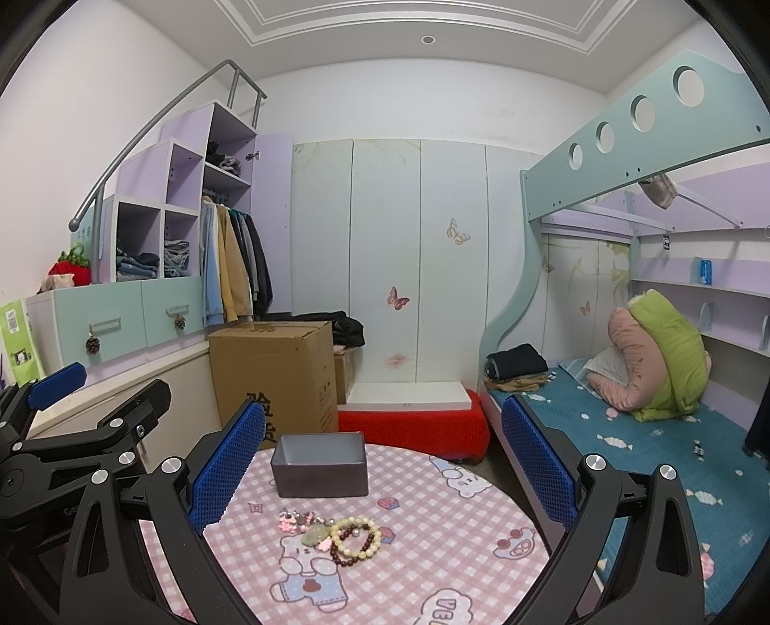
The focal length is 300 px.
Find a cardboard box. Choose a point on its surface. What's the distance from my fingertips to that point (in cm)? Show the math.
Where the fingertips would meet: at (382, 402), depth ≈ 12.9 cm
Cardboard box: at (343, 361), depth ≈ 145.2 cm
Forward = object depth - fingertip depth = 145.2 - 12.9 = 132.3 cm
Right of the fingertips ≈ -18.1 cm
Down from the fingertips ≈ 16.6 cm
Distance = sqrt(forward^2 + right^2 + down^2) = sqrt(132.3^2 + (-18.1)^2 + 16.6^2) = 134.6 cm
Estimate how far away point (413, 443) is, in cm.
143.7
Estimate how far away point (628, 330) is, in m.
1.096
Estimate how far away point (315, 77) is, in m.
1.518
